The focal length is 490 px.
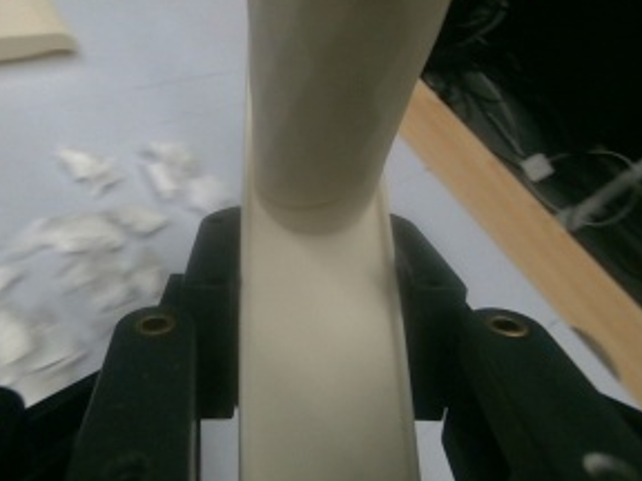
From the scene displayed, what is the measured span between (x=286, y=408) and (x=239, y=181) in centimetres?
20.4

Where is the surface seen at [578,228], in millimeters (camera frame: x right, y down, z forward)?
(751, -37, 1519)

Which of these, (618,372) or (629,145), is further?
(629,145)

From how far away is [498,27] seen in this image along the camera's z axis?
5.584ft

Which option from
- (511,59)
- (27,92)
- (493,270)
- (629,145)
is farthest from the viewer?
(511,59)

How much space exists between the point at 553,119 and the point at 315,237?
1760mm

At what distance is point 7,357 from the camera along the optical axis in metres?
0.174

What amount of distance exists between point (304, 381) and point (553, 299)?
0.996 feet

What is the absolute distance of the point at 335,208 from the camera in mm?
93

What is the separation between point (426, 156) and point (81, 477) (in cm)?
34.9

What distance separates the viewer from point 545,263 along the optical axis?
35.5 centimetres

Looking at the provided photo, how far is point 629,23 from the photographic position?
4.678 ft

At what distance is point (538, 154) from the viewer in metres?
1.620

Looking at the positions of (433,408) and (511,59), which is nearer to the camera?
(433,408)

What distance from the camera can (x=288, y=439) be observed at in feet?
0.237

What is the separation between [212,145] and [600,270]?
291 millimetres

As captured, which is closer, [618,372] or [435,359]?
[435,359]

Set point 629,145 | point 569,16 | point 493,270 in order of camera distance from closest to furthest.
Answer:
point 493,270 < point 629,145 < point 569,16

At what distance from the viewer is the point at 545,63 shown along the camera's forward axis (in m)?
1.654

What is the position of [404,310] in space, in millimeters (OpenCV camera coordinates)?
(14, 12, 85)

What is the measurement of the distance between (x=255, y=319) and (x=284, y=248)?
1.5 cm

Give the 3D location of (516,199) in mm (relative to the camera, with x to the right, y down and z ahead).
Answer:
(145, -31, 384)

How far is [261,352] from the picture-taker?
7.9 cm
